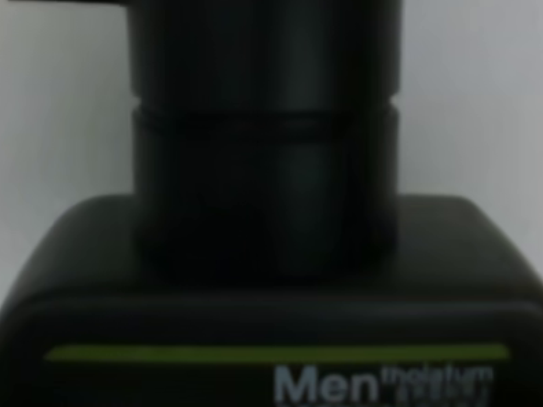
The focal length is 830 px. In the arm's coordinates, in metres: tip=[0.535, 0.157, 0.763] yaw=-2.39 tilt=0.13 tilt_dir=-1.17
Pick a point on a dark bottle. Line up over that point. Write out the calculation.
Dark bottle: pixel (267, 322)
Going straight down, the gripper lands at: (260, 370)
Offset right in the picture ≈ -0.001 m
Offset up in the picture ≈ 0.022 m
Picture right, in the arm's axes = (cos(yaw), sin(yaw)) = (cos(-2.39), sin(-2.39)) = (-0.731, -0.683)
Picture up, in the arm's axes = (-sin(yaw), cos(yaw)) = (0.683, -0.731)
Move = offset right × picture right + offset up × picture up = -0.001 × (-0.731, -0.683) + 0.022 × (0.683, -0.731) = (0.016, -0.015) m
Goal = tip + move = (0.535, 0.157) + (0.016, -0.015) = (0.551, 0.142) m
Distance to move = √(0.016² + (-0.015)²) = 0.022 m
Lined up to begin with (within 0.02 m)? 0.022 ≥ 0.02, so no
